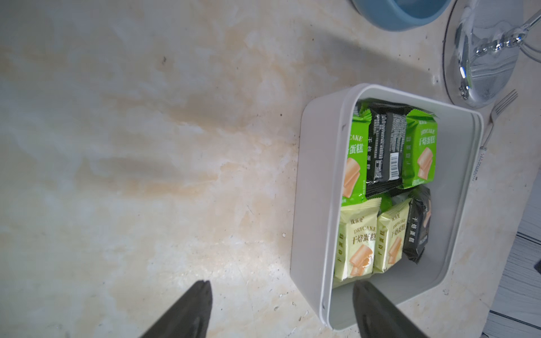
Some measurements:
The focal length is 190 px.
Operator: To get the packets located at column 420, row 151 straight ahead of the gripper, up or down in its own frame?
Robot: up
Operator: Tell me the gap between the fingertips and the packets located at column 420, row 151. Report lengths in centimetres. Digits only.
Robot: 18.2
